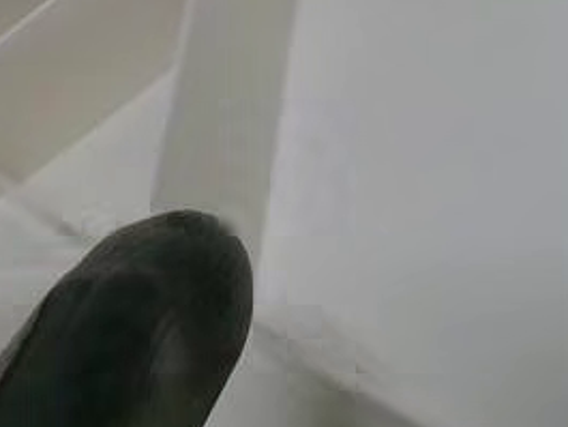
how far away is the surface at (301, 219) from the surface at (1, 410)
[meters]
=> 0.105 meters
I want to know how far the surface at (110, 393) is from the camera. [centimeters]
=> 6.8 centimeters
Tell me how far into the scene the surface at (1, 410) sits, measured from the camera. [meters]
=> 0.066 meters
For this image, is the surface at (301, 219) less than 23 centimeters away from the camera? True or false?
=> true
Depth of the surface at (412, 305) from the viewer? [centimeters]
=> 13.6 centimeters
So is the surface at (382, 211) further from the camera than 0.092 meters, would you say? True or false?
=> true
